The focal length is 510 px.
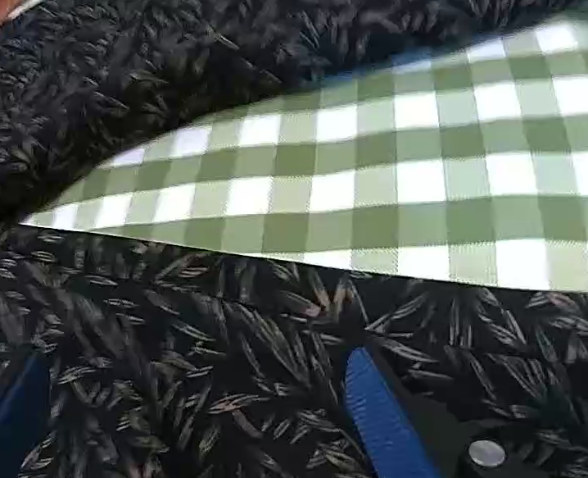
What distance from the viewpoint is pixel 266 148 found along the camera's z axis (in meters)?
0.19

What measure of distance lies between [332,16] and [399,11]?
28 millimetres

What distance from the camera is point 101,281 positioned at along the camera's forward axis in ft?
0.57

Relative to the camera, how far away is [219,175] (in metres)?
0.19

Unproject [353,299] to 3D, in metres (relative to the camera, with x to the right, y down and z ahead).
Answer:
(0.017, 0.017, 0.144)

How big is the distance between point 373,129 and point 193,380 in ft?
0.34

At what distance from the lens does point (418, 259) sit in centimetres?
15.0

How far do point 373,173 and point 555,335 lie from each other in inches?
3.15

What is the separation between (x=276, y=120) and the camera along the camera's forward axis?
194 mm

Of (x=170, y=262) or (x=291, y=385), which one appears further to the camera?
(x=170, y=262)

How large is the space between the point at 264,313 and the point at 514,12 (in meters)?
0.15

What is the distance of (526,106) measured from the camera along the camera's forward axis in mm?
159

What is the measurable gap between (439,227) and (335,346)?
4.9 centimetres

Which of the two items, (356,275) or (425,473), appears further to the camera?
(356,275)

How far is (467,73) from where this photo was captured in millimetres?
174

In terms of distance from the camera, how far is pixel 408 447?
8.4 centimetres

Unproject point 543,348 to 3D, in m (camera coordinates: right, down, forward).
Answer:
(0.068, 0.029, 0.121)

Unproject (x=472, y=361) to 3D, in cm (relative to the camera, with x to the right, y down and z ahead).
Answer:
(4.8, 3.2, 12.5)

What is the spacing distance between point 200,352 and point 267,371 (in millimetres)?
23

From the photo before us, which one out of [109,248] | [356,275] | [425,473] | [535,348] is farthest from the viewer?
[109,248]

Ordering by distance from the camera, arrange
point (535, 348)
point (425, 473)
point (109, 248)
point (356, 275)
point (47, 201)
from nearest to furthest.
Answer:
point (425, 473) → point (535, 348) → point (356, 275) → point (109, 248) → point (47, 201)

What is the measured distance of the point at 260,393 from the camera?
136 mm

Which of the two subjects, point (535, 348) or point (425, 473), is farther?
point (535, 348)
